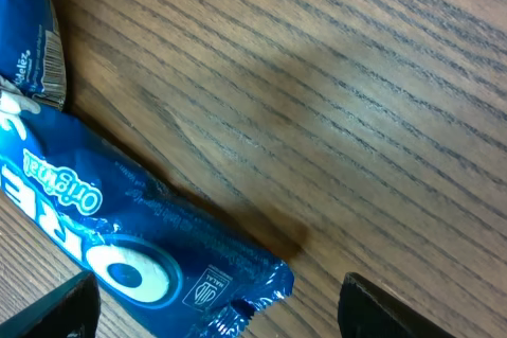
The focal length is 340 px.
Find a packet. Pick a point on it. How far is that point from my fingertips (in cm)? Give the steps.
Where the fingertips would meet: pixel (216, 291), depth ~ 9.5 cm
Packet: pixel (191, 278), depth ~ 11.4 cm
Ahead = object depth - fingertip depth = 11.4 - 9.5 = 1.9 cm
Right of the fingertips ~ -0.9 cm
Down from the fingertips ~ 0.3 cm
Distance = sqrt(ahead**2 + right**2 + down**2) = sqrt(1.9**2 + (-0.9)**2 + 0.3**2) = 2.1 cm
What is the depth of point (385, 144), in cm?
12.6
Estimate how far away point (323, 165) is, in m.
0.131
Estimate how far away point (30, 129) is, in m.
0.109
